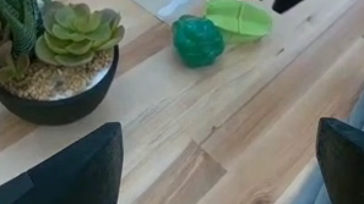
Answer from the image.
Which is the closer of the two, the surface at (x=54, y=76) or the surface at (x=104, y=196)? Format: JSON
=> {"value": "surface at (x=104, y=196)"}
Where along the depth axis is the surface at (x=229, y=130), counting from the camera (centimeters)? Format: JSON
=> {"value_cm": 35.9}
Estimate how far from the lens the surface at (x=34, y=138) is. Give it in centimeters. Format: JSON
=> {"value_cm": 32.0}
